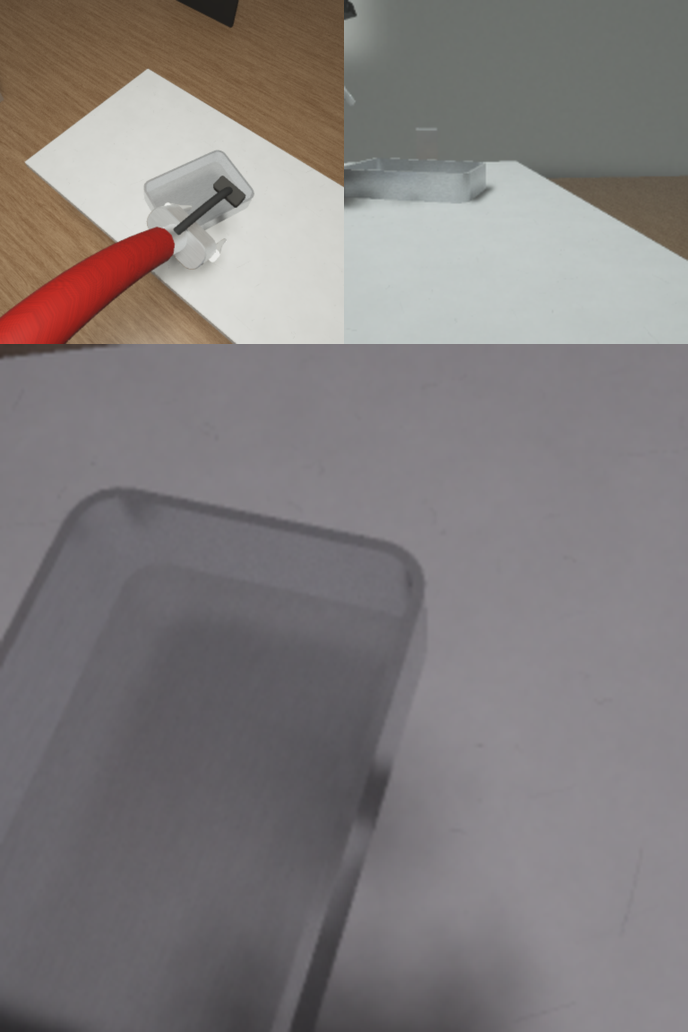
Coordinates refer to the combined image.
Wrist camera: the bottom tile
Need the farther of the spot at pixel x=155, y=536 and the spot at pixel x=198, y=876 from the camera.
(a) the spot at pixel x=155, y=536 (b) the spot at pixel x=198, y=876
(a)
Is the bin at x=149, y=815 nearer the camera than the spot at pixel x=135, y=469 is?
(a) No (b) Yes
(b)
Please report the distance between the lens and the spot at pixel x=631, y=805.
(a) 0.16m (b) 0.62m (c) 0.32m
(c)
